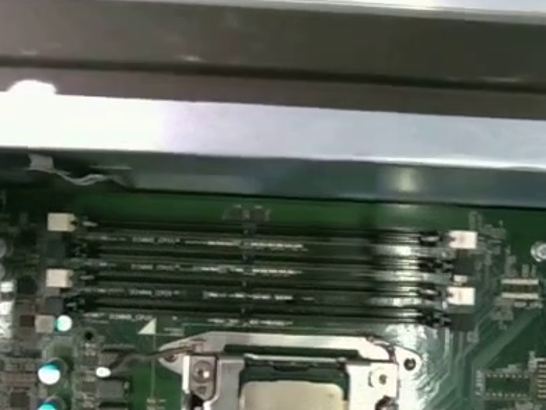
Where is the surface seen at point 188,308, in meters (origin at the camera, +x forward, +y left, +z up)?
(0.212, 0.033, -0.040)

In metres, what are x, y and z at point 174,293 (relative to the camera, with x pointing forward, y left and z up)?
(0.211, 0.038, -0.034)

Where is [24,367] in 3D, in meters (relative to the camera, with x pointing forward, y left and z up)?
(0.203, 0.096, -0.063)

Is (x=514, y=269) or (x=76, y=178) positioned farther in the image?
(x=514, y=269)

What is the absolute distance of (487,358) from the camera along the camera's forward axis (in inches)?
8.92

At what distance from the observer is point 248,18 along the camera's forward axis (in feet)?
0.226

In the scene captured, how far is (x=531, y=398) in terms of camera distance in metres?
0.228

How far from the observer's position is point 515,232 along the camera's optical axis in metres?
0.232

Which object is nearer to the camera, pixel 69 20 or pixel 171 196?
pixel 69 20

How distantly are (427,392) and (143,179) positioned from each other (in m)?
0.139

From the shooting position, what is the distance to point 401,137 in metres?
0.072

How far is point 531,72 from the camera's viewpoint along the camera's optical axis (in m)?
0.073

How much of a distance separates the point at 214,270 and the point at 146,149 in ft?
0.489

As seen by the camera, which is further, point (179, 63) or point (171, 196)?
point (171, 196)

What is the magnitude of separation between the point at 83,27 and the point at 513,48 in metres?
0.053

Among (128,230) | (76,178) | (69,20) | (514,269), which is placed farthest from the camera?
(514,269)

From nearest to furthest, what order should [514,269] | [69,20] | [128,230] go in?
[69,20] → [128,230] → [514,269]

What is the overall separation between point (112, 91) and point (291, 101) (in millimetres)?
22

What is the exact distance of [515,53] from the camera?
0.238 feet

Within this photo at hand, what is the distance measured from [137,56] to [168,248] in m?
0.150

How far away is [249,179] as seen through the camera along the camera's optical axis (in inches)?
7.88

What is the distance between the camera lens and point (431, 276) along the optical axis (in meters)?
0.219

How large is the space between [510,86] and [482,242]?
6.62 inches
